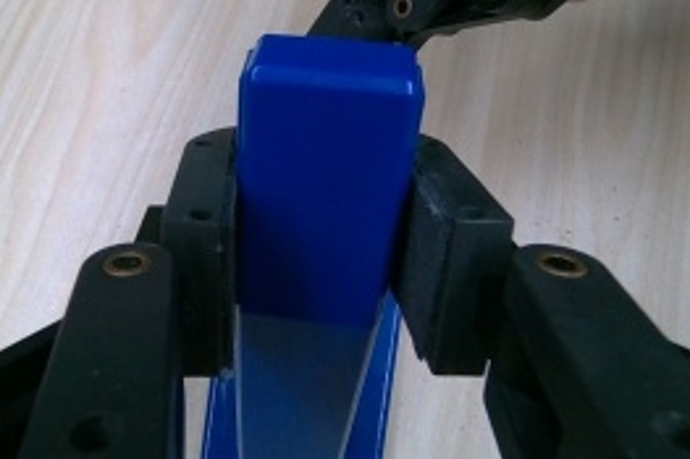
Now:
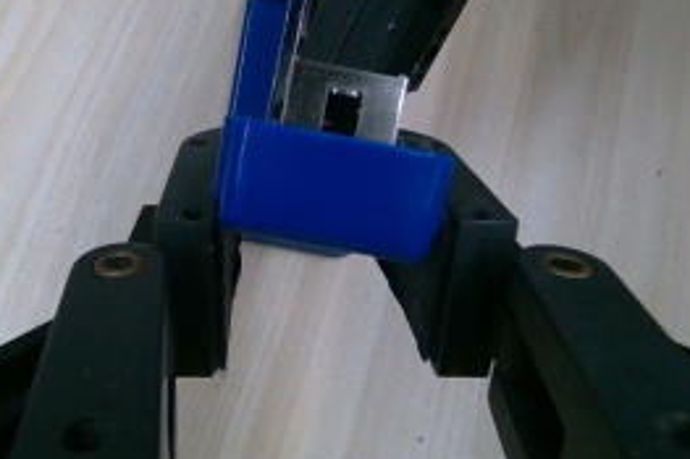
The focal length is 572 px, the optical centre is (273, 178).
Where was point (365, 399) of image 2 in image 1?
out of view
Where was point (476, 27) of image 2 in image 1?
hidden
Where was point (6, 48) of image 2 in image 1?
out of view
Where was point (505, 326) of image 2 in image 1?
on the gripper
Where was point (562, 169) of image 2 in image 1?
hidden
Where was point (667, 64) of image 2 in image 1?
out of view
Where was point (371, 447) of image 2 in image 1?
out of view
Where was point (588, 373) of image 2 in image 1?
on the gripper
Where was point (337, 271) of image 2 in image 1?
out of view
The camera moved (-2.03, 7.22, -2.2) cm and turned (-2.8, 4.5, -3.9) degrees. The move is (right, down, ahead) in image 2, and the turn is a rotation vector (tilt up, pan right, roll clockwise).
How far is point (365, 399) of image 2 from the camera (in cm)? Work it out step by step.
Same point in image 1: out of view, so can't triangulate
Estimated depth ≈ 16.8 cm
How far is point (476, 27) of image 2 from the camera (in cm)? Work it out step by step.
Same point in image 1: hidden, so can't triangulate
Estimated depth ≈ 21.3 cm
